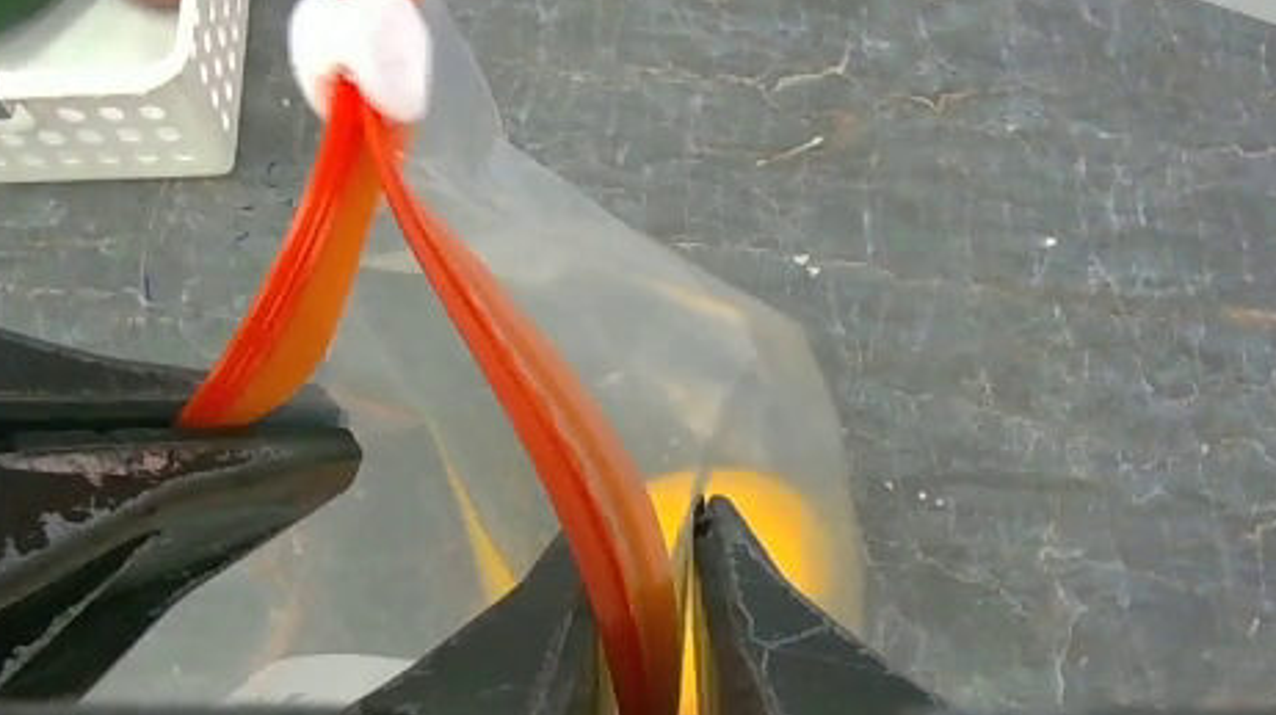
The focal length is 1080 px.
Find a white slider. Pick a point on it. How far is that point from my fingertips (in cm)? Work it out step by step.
Where the fingertips would meet: pixel (654, 509), depth ≈ 14.9 cm
White slider: pixel (365, 31), depth ≈ 11.8 cm
Forward = object depth - fingertip depth = 11.8 - 14.9 = -3.1 cm
Right of the fingertips ≈ -3.1 cm
Down from the fingertips ≈ -5.6 cm
Distance = √(forward² + right² + down²) = √((-3.1)² + (-3.1)² + (-5.6)²) = 7.1 cm
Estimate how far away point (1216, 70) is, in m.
0.506
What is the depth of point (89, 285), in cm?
43.2
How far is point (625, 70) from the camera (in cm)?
48.5
